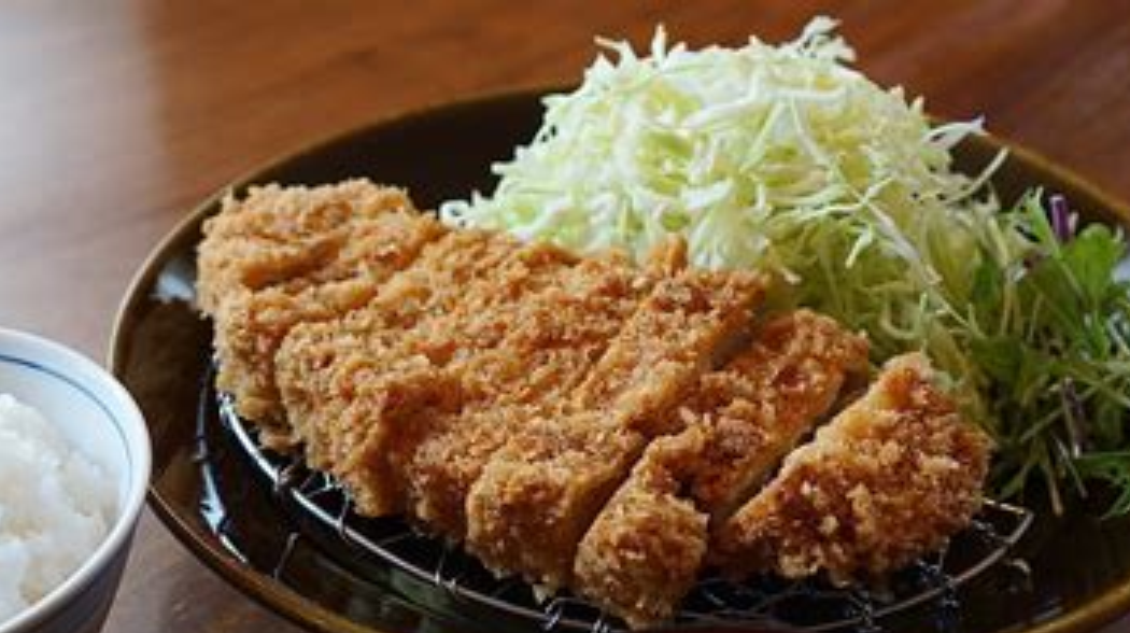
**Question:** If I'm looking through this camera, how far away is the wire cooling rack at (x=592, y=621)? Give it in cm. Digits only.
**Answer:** 47.9

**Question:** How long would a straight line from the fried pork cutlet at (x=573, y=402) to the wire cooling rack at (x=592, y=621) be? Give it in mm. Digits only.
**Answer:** 53

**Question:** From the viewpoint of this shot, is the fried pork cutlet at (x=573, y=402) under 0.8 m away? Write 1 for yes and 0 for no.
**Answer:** 1

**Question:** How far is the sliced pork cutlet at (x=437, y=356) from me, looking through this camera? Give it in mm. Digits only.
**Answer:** 510

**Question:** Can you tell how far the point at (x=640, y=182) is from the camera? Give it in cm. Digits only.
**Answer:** 57.2

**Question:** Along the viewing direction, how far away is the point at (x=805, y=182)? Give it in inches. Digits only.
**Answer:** 22.1

